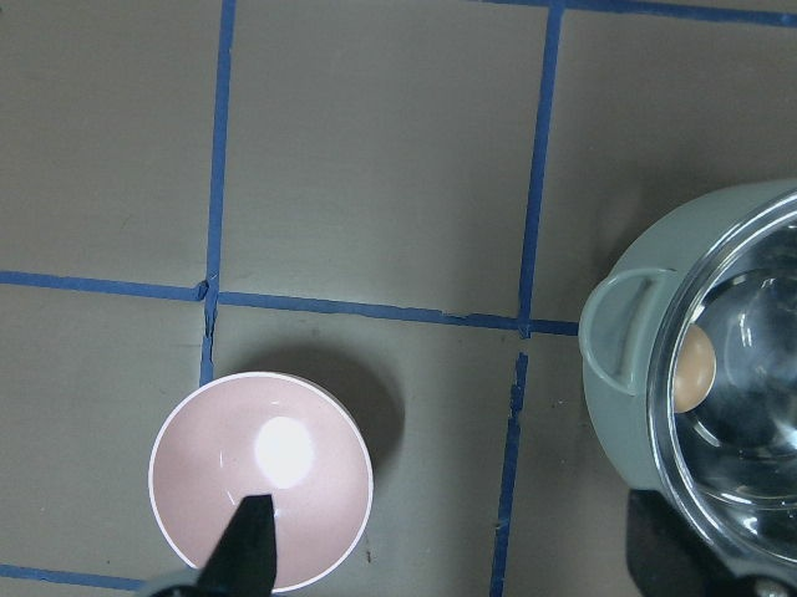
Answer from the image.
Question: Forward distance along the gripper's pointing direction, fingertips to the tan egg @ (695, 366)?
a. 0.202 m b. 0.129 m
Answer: a. 0.202 m

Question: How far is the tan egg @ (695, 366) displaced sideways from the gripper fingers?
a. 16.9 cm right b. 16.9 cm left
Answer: a. 16.9 cm right

